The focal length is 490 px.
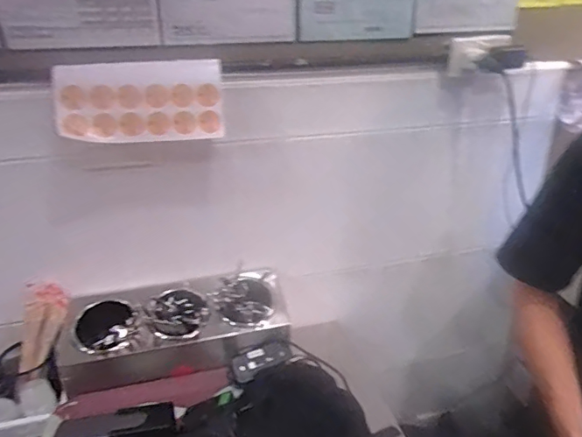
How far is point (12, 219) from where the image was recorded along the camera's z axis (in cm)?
84.3

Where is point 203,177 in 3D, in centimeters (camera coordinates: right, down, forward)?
(-15.6, -7.4, 88.3)

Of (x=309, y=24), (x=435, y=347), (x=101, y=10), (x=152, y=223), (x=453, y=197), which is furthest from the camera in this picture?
(x=435, y=347)

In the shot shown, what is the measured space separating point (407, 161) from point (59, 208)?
661 millimetres

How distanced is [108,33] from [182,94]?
0.458 feet

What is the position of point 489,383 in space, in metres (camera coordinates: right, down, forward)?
(0.538, 0.444, 1.337)

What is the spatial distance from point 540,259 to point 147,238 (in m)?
0.686

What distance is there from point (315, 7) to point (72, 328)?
0.696 m

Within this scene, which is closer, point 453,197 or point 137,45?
point 137,45

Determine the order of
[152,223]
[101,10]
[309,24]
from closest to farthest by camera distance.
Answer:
[101,10] → [309,24] → [152,223]

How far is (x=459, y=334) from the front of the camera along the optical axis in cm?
124.4

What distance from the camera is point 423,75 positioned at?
92.1 cm

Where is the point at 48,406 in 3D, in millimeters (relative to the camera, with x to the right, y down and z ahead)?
(-407, 315, 864)

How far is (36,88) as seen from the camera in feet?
2.425

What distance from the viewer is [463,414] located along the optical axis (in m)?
1.369

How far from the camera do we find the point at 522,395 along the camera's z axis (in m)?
1.328

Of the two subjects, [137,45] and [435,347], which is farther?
[435,347]

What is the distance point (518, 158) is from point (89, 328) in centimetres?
91.0

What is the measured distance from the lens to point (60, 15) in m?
0.711

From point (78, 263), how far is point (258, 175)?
36.7 centimetres

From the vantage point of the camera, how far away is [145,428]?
0.691m

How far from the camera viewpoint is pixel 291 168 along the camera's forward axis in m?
0.943

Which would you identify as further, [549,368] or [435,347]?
[435,347]
